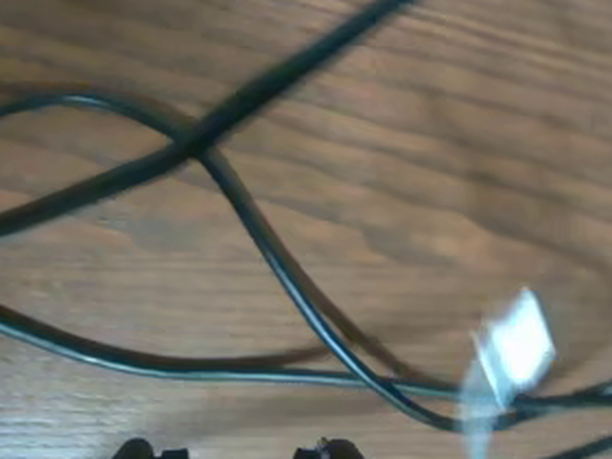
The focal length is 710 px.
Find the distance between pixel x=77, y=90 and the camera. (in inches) It's 8.2 in away.
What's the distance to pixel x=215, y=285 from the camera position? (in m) Depth: 0.225 m.
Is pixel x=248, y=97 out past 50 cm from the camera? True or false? false
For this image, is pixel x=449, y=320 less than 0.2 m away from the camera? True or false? false
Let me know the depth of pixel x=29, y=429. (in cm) The depth is 20.0 cm.
